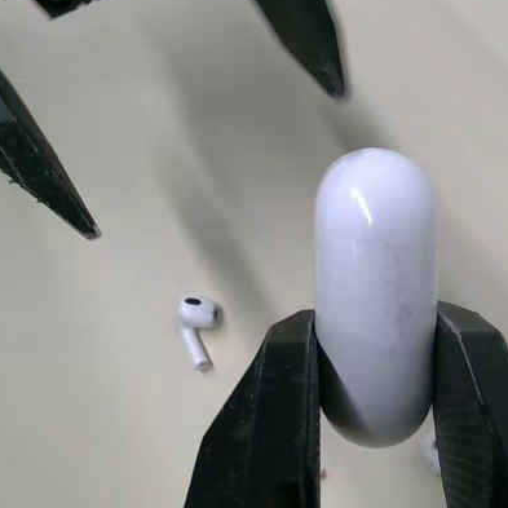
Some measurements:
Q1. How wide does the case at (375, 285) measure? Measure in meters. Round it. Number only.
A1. 0.02

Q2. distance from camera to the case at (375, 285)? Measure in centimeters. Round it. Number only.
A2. 8

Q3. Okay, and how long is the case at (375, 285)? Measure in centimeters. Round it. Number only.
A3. 5

